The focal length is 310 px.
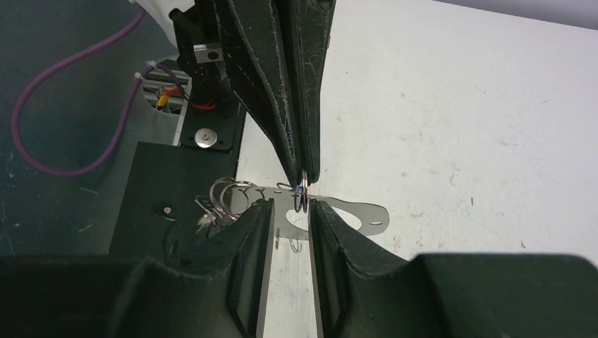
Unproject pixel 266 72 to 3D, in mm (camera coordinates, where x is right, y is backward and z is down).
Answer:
(-13, -128, -40)

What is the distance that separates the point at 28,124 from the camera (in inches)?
15.61

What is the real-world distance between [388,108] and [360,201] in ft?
0.529

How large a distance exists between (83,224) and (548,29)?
2.833 ft

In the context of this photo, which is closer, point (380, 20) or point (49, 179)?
point (49, 179)

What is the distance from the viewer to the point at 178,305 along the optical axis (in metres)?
0.044

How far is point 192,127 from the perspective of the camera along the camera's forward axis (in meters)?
0.419

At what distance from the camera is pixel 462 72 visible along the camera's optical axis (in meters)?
0.530

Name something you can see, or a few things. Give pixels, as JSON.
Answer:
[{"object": "keyring plate", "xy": [359, 215]}]

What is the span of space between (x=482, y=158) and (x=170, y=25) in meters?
0.474

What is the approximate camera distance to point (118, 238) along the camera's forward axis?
0.363 meters

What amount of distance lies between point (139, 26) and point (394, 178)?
17.76 inches

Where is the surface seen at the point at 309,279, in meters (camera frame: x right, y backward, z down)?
(0.016, -0.382, 0.138)

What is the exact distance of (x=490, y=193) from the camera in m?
0.459

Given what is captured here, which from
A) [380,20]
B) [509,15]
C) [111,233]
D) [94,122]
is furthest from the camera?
[509,15]

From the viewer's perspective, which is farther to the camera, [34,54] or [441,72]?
[441,72]

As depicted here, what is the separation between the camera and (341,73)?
49.3 centimetres

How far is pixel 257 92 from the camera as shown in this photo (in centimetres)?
16.1
